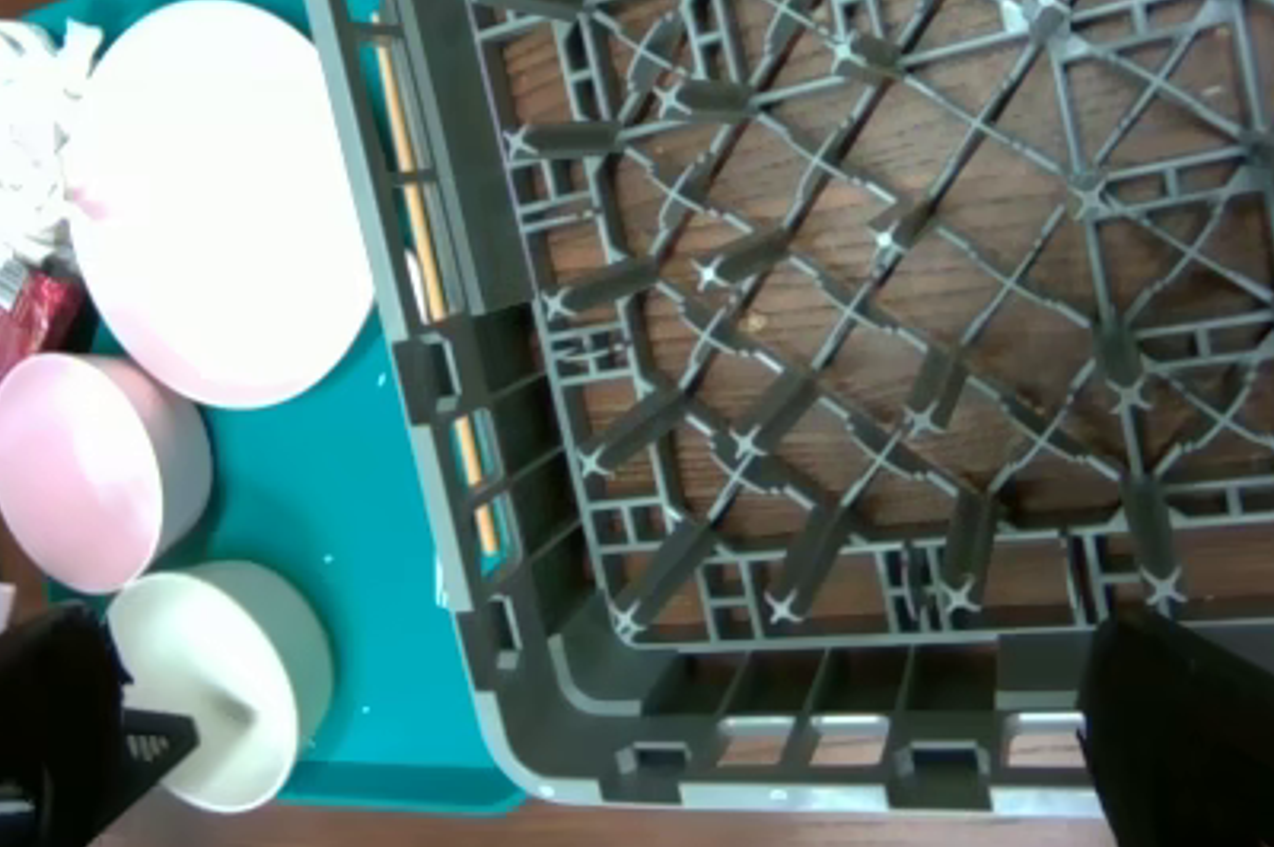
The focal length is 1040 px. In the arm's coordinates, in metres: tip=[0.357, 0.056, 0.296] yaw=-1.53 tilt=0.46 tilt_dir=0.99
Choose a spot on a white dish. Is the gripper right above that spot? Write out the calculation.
White dish: at (214, 224)
Spot straight below the gripper: (919, 260)
Offset right in the picture ≈ -0.313 m
Offset up in the picture ≈ -0.001 m
Picture right, in the arm's axes = (cos(yaw), sin(yaw)) = (cos(-1.53), sin(-1.53)) = (0.041, -0.999)
Picture up, in the arm's axes = (-sin(yaw), cos(yaw)) = (0.999, 0.041)
Move = offset right × picture right + offset up × picture up = -0.313 × (0.041, -0.999) + (-0.001) × (0.999, 0.041) = (-0.014, 0.313) m
New position = tip + move = (0.357, 0.056) + (-0.014, 0.313) = (0.343, 0.369) m
Distance to move = √((-0.014)² + 0.313²) = 0.313 m
Lined up (within 0.02 m)? 0.313 ≥ 0.02, so no
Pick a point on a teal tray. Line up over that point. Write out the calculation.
Teal tray: at (313, 514)
Spot straight below the gripper: (919, 260)
Offset right in the picture ≈ -0.273 m
Offset up in the picture ≈ -0.140 m
Picture right, in the arm's axes = (cos(yaw), sin(yaw)) = (cos(-1.53), sin(-1.53)) = (0.041, -0.999)
Picture up, in the arm's axes = (-sin(yaw), cos(yaw)) = (0.999, 0.041)
Move = offset right × picture right + offset up × picture up = -0.273 × (0.041, -0.999) + (-0.140) × (0.999, 0.041) = (-0.151, 0.267) m
New position = tip + move = (0.357, 0.056) + (-0.151, 0.267) = (0.206, 0.323) m
Distance to move = √((-0.151)² + 0.267²) = 0.307 m
Lined up already (within 0.02 m)? 0.307 ≥ 0.02, so no
